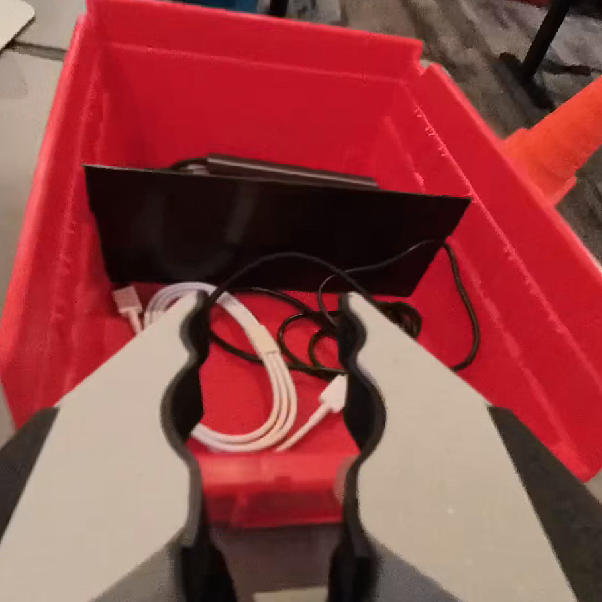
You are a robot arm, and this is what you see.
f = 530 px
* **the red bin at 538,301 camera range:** 24.1 centimetres
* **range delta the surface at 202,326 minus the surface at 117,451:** 4.6 centimetres
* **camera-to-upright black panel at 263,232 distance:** 28.6 centimetres
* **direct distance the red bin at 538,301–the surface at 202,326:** 17.2 centimetres
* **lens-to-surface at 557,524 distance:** 7.1 centimetres
